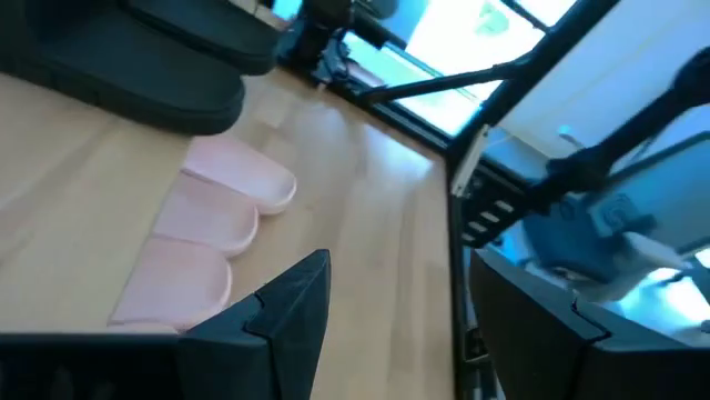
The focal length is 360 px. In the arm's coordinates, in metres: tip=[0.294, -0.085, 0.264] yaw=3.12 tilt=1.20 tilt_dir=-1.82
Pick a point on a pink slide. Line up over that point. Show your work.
Pink slide: pixel (223, 161)
Spot straight below the gripper: below the picture
Offset right in the picture ≈ -0.058 m
Offset up in the picture ≈ 0.283 m
Picture right, in the arm's axes = (cos(yaw), sin(yaw)) = (cos(3.12), sin(3.12)) = (-1.000, 0.022)
Picture up, in the arm's axes = (-sin(yaw), cos(yaw)) = (-0.022, -1.000)
Move = offset right × picture right + offset up × picture up = -0.058 × (-1.000, 0.022) + 0.283 × (-0.022, -1.000) = (0.052, -0.284) m
New position = tip + move = (0.294, -0.085) + (0.052, -0.284) = (0.346, -0.369) m
Length of the move = √(0.052² + (-0.284)²) = 0.289 m
Lined up to begin with (within 0.02 m)? 0.289 ≥ 0.02, so no
